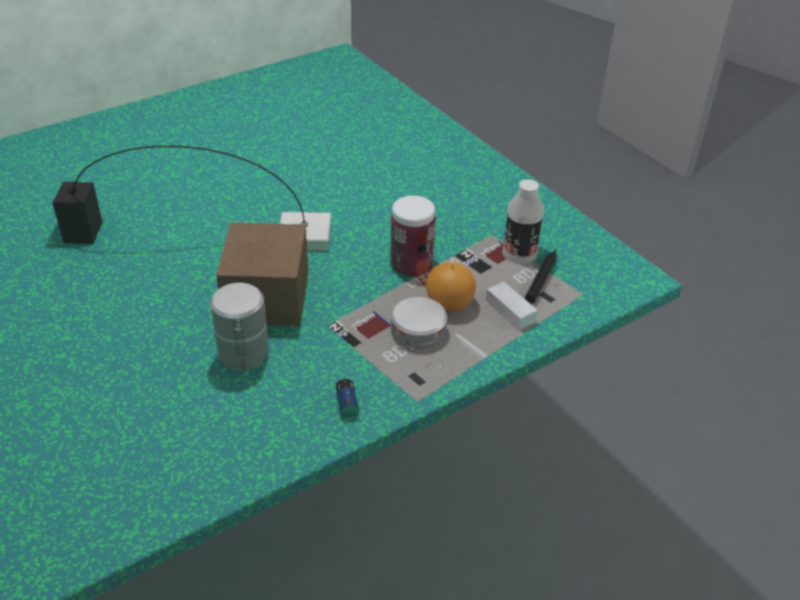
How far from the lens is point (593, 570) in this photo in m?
1.987

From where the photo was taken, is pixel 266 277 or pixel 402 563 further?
pixel 402 563

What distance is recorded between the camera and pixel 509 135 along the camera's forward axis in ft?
10.976

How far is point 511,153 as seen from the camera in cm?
325.3

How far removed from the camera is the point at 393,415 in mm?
1264

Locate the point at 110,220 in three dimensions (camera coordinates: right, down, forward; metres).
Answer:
(-0.504, -0.138, 1.588)

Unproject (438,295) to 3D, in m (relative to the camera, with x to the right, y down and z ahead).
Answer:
(0.059, -0.007, 1.388)

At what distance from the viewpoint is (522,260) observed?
1.516m

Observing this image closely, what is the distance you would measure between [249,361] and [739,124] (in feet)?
8.890

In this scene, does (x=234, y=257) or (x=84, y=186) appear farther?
(x=84, y=186)

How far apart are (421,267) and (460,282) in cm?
11.3

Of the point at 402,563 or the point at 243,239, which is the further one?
the point at 402,563

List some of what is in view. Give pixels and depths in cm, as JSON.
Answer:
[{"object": "marker", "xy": [541, 278], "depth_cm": 146.5}, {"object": "block", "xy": [511, 305], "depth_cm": 140.3}]

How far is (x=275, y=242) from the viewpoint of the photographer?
54.85 inches

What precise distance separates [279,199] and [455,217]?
0.319 m

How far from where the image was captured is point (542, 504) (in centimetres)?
211.5

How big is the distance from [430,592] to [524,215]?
906 millimetres

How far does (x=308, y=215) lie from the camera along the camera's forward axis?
157.0 cm
